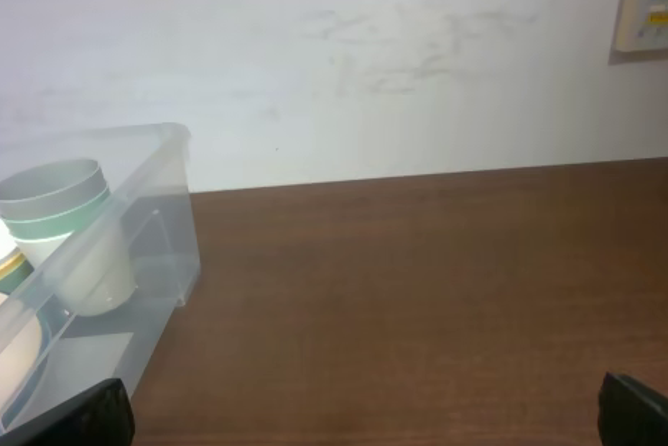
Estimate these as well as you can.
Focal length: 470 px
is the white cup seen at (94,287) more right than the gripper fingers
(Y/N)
N
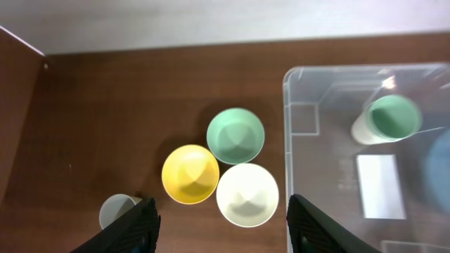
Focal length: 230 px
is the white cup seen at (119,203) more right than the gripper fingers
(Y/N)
N
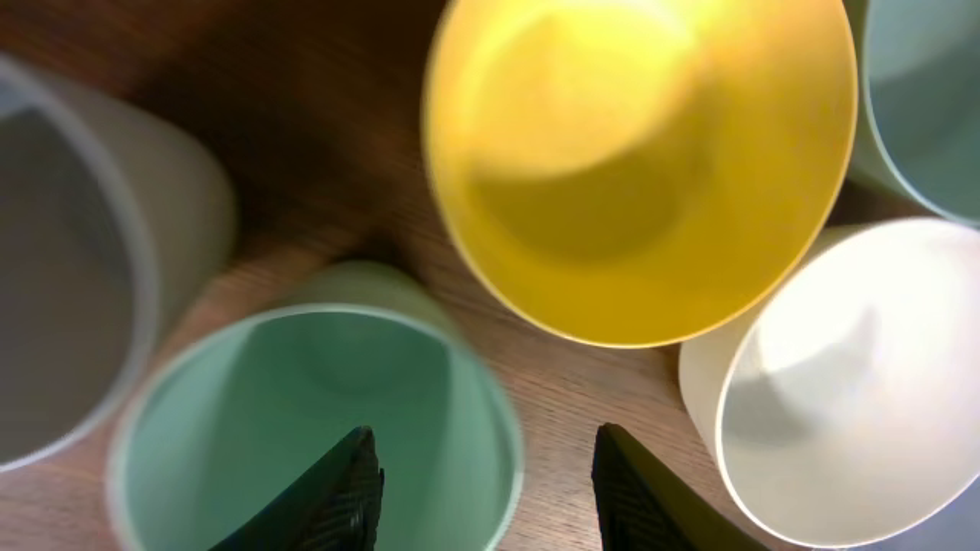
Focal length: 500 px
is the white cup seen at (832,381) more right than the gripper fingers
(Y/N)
Y
